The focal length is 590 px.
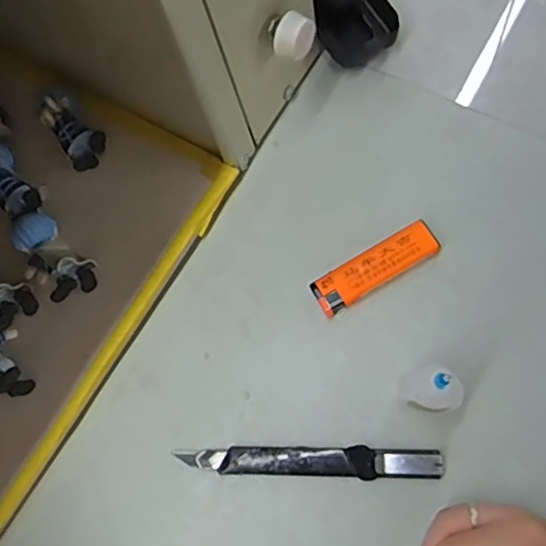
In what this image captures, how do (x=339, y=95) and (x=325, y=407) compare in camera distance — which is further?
(x=339, y=95)

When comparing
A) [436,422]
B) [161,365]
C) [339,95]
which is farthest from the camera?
[339,95]

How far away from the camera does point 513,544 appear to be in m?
0.270

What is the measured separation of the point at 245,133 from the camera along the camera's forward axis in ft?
1.225

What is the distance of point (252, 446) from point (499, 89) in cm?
27.5

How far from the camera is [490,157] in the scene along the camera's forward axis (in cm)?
37.1

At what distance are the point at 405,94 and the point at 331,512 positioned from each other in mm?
269

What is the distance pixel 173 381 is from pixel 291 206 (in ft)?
0.430

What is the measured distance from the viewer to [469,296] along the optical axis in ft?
1.135

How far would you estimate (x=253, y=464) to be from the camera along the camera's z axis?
33.3 centimetres

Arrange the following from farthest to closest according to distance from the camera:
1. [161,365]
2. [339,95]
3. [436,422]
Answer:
[339,95], [161,365], [436,422]

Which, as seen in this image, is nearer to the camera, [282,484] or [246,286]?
[282,484]

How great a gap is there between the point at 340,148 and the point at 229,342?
14.7cm

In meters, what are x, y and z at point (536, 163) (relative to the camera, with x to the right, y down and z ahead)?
(0.166, -0.069, 0.364)

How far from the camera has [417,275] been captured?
35.7cm

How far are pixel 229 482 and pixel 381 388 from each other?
0.329 feet

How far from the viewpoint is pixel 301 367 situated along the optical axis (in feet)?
1.161

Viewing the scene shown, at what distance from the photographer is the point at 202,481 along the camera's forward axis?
0.341 metres

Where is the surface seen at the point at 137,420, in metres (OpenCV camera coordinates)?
(-0.080, 0.087, 0.356)

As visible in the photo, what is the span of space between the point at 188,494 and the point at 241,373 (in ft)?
0.237

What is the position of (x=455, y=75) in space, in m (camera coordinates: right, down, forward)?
(0.123, -0.133, 0.390)

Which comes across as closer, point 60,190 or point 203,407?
point 203,407

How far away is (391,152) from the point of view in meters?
0.389
